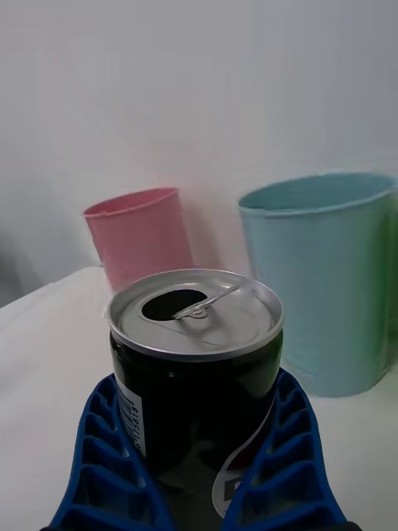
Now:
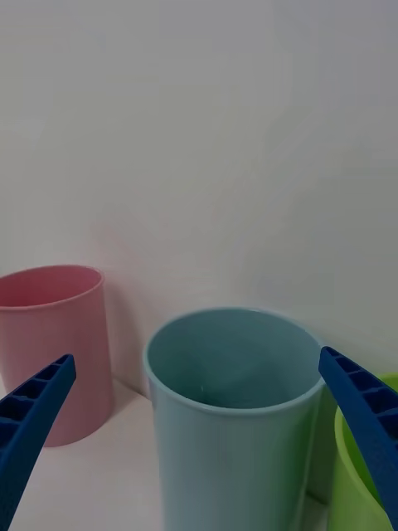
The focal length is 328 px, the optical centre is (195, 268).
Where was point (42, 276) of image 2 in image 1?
[123, 203]
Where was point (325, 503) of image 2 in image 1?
out of view
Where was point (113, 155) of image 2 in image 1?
[169, 75]
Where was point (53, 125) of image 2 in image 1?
[109, 67]
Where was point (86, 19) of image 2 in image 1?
out of view
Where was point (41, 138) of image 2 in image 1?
[99, 83]
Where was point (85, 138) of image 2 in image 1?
[141, 67]
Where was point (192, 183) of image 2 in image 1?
[247, 74]
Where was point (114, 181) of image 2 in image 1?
[174, 99]
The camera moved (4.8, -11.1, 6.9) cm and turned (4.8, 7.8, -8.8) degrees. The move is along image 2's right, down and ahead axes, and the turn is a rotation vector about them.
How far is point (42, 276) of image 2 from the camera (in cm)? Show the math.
In image 1: (123, 203)
Lens distortion: small
Without the rotation = (123, 203) rotated by (-4.8, -7.8, 8.8) degrees = (85, 215)
Parallax in y = 215 − 276 = -61 px
Pixels from centre = 215 − 268 = -53 px
Depth = (focal length × move down − pixels from centre × move ahead) ÷ parallax = (328 × (-11.1) − (-53) × 6.9) ÷ (-61) = (-3640.8 − (-365.7)) ÷ (-61) = -3275.1 ÷ (-61) = 53.7 cm
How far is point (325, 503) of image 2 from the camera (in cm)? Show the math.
In image 1: out of view, so can't triangulate
Depth by eye ≈ 38.4 cm
